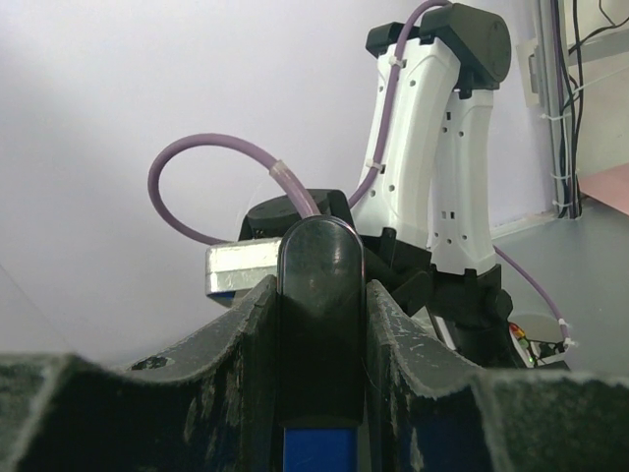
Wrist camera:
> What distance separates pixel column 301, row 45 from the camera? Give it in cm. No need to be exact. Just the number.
65
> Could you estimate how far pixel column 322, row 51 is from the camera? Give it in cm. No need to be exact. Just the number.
65
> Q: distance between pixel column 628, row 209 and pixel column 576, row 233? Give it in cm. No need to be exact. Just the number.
10
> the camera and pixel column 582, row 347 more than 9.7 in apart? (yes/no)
yes
